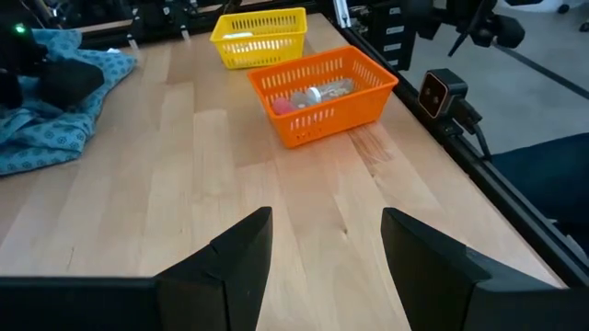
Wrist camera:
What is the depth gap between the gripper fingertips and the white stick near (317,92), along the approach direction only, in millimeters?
317mm.

